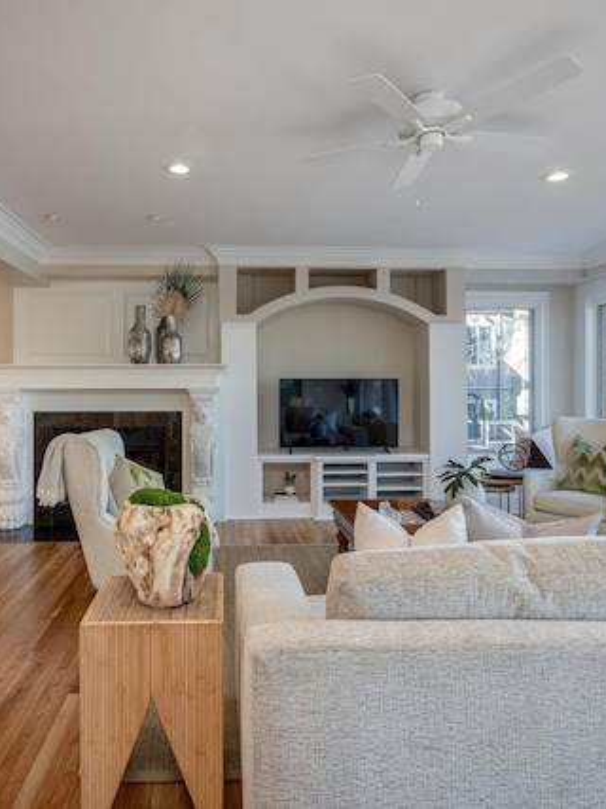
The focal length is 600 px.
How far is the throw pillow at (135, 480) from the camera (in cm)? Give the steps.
Edges: (111, 496), (162, 475)
Physical span: about 30.1 cm
Span in pixels = sqrt((162 - 111)^2 + (496 - 475)^2) = 55 px
Distance from the camera = focal length * physical span / span in pixels = 600 * 30.1 / 55 = 328.4 cm
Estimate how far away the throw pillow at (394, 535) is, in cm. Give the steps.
Edges: (354, 527), (466, 527)
Physical span: about 32.4 cm
Span in pixels = 466 - 354 = 112 px
Distance from the camera = focal length * physical span / span in pixels = 600 * 32.4 / 112 = 173.6 cm
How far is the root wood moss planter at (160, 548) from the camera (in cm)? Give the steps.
Edges: (160, 506), (160, 608)
Physical span: about 27.8 cm
Span in pixels = 608 - 506 = 102 px
Distance from the camera = focal length * physical span / span in pixels = 600 * 27.8 / 102 = 163.5 cm
